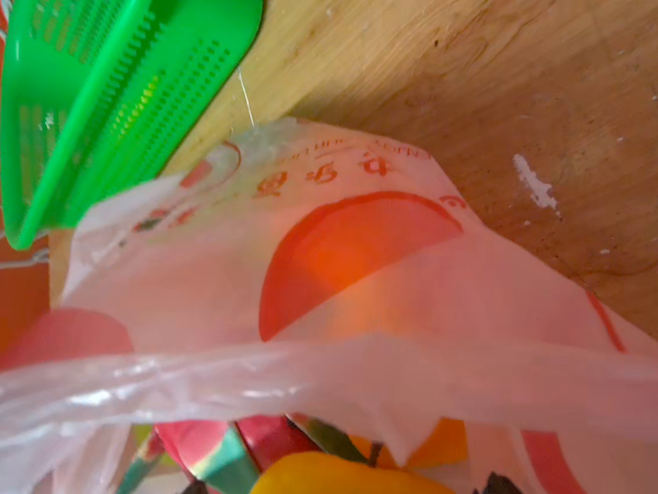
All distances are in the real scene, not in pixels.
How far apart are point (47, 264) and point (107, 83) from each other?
1.908 ft

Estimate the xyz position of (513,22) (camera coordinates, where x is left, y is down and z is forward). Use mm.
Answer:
(-85, -95, 181)

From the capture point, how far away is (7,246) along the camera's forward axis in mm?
692

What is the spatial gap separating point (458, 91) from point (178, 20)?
0.608ft

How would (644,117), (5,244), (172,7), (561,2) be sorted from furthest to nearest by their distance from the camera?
(5,244)
(172,7)
(561,2)
(644,117)

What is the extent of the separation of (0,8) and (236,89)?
1.501ft

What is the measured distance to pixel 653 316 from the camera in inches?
5.27

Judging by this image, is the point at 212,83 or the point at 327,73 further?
the point at 212,83

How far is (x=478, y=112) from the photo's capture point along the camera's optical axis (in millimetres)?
188

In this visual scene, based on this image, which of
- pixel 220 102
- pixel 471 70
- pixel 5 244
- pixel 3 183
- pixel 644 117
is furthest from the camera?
pixel 5 244

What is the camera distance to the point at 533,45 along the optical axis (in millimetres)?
174

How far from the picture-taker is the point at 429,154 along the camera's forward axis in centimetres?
20.2

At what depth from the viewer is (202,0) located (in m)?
0.27

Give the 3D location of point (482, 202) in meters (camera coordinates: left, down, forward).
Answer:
(-0.072, -0.019, 0.182)

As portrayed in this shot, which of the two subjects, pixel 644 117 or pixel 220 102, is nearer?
pixel 644 117

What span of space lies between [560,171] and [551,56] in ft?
0.15

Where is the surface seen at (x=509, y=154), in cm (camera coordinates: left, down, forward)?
(-8.2, -3.8, 17.6)

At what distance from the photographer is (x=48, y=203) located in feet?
1.15

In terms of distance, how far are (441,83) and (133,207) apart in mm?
175

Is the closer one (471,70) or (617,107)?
(617,107)

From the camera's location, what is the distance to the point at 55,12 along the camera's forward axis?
1.525 ft

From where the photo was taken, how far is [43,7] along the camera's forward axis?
459mm

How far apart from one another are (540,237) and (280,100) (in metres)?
0.20
